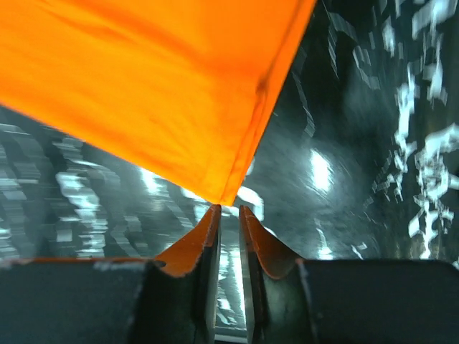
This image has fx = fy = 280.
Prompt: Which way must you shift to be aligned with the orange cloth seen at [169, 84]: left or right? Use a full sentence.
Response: To grasp the orange cloth seen at [169, 84], the jaws have to slide left.

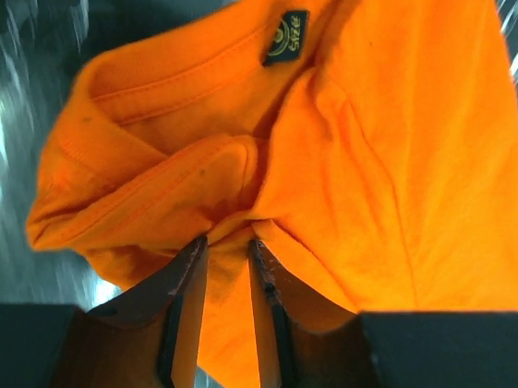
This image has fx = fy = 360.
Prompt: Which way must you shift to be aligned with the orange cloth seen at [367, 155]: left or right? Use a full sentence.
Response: To grasp the orange cloth seen at [367, 155], the jaws have to slide right.

